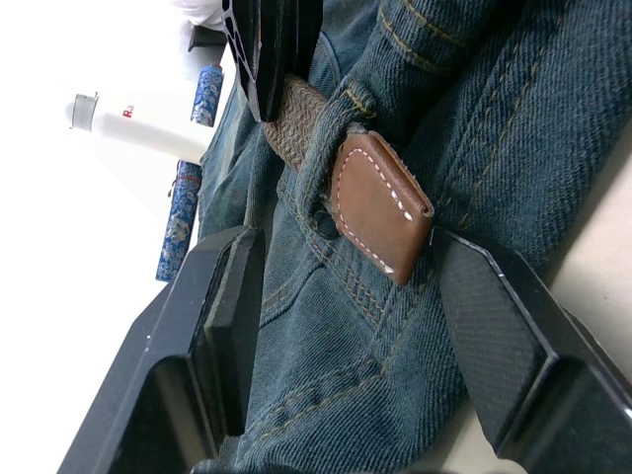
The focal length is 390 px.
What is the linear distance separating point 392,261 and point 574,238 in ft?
0.135

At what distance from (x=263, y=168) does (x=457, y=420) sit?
0.195 metres

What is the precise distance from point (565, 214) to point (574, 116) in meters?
0.020

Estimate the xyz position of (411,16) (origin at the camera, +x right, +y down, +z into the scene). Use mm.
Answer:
(25, -56, 98)

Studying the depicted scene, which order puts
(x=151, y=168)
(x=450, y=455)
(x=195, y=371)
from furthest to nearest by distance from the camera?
(x=151, y=168) > (x=450, y=455) > (x=195, y=371)

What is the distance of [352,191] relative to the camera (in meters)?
0.116

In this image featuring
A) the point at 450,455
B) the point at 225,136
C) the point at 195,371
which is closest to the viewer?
the point at 195,371

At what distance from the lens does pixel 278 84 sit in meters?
0.159

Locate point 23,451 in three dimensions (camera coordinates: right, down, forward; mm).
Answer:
(-376, 279, 496)

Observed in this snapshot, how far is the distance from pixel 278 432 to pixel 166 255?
22.48 inches

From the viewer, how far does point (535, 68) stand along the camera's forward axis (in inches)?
3.40

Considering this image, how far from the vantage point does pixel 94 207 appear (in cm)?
68.8

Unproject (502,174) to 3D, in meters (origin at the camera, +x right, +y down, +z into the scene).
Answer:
(0.045, -0.015, 0.092)

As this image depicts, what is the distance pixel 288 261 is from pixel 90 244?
59.0cm

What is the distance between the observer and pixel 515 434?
63 mm

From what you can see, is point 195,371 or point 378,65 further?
point 378,65

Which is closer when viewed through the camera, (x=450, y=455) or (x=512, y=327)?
(x=512, y=327)

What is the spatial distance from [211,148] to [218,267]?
21.74 inches

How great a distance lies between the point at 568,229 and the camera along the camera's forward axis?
8.0 centimetres

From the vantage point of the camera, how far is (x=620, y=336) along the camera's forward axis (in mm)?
73

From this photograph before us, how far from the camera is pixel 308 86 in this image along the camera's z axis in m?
0.152

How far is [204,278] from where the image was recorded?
0.067 m

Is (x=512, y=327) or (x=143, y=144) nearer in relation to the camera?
(x=512, y=327)
